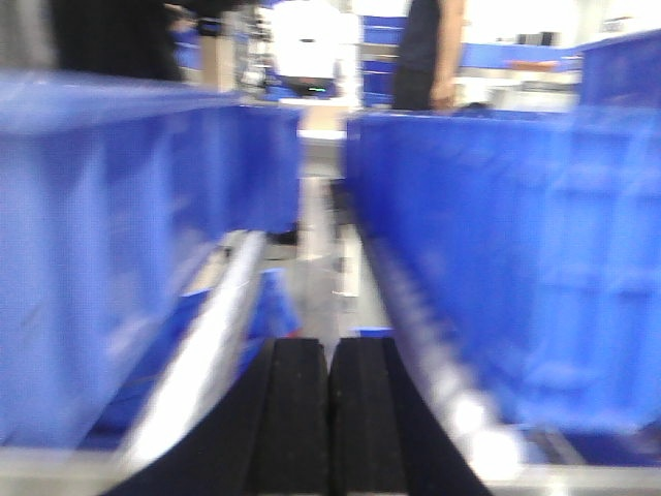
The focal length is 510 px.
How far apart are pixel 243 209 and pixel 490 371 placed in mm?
435

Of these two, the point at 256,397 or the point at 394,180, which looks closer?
the point at 256,397

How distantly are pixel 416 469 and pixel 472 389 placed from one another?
27.6cm

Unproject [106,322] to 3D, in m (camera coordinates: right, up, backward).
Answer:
(-0.113, -0.052, -0.273)

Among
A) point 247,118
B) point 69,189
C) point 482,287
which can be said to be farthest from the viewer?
point 247,118

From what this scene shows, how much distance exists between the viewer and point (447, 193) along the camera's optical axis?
15.86 inches

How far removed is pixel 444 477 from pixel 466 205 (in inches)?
12.01

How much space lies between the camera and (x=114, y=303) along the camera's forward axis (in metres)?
0.287

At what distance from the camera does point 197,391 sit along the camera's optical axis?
1.066 ft

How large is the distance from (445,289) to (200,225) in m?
0.246

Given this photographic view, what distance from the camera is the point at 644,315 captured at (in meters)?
0.274

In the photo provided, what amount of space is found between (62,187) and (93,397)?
0.110 metres

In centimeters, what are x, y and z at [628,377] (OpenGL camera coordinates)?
(17.1, -8.4, -28.3)

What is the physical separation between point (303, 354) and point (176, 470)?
36mm

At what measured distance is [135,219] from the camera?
32.0cm

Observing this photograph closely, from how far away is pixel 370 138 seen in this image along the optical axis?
2.331 ft

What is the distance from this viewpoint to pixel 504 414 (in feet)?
0.987

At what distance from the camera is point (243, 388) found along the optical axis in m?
0.091

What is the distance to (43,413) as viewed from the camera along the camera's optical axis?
23.8 centimetres

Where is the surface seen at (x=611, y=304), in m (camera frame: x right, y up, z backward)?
(0.155, -0.042, -0.271)

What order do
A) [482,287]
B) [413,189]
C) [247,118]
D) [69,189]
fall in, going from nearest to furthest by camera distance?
[69,189] → [482,287] → [413,189] → [247,118]

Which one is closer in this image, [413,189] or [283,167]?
[413,189]

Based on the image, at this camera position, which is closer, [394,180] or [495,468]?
[495,468]
